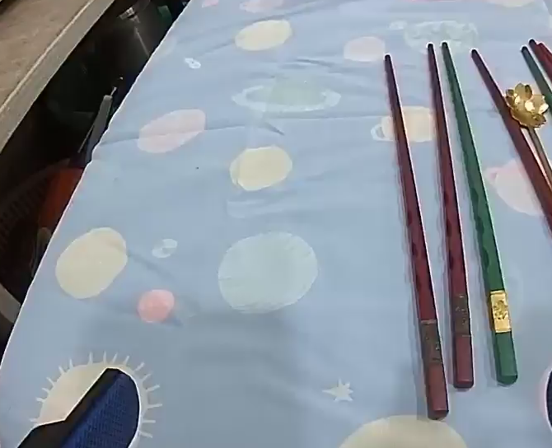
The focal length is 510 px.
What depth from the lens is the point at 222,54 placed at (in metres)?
0.380

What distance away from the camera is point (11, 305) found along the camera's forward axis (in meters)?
0.351

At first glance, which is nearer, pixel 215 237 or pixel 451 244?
pixel 451 244

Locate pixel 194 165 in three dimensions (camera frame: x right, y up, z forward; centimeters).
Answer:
(-5.0, 3.5, 30.2)

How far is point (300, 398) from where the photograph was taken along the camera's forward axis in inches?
7.68

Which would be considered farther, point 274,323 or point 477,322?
point 274,323

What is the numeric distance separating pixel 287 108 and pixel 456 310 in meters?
0.174

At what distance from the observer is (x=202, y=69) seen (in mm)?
373

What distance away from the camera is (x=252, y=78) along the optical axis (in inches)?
13.68

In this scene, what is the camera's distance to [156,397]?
21.0 centimetres

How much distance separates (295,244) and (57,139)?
607 millimetres

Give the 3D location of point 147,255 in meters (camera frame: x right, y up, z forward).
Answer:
(-0.069, -0.017, 0.265)

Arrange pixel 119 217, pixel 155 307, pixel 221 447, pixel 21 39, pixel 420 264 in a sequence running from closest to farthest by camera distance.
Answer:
1. pixel 221 447
2. pixel 420 264
3. pixel 155 307
4. pixel 119 217
5. pixel 21 39

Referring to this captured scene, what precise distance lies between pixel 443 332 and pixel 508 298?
0.106 feet

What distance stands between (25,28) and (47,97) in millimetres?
375

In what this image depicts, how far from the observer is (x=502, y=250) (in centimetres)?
21.2

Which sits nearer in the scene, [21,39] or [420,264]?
[420,264]

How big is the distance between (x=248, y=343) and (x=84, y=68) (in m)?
0.615

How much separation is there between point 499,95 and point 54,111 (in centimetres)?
65.3

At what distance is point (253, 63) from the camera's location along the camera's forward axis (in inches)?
14.22

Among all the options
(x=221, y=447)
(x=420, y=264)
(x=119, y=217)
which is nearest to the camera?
(x=221, y=447)

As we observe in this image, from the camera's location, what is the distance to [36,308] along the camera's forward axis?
263 mm

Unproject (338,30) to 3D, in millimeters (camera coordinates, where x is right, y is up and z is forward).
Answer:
(45, 147, 364)
